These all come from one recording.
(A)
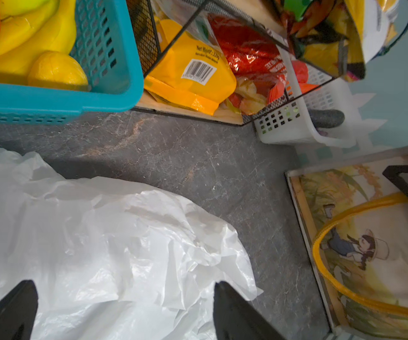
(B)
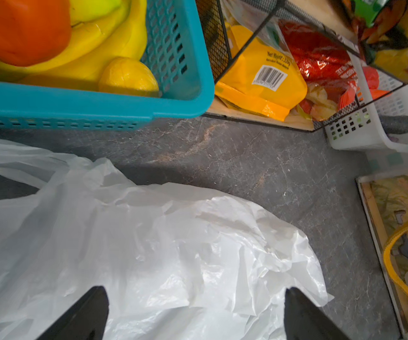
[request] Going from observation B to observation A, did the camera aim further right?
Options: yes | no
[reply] yes
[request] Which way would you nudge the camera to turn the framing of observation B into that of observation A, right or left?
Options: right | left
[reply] right
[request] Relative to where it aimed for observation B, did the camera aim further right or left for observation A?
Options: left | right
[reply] right
